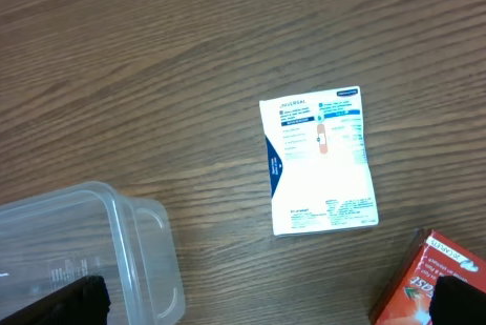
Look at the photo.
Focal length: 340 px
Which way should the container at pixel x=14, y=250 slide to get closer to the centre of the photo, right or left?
Right.
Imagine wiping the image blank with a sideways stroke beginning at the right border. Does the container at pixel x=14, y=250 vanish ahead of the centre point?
No.
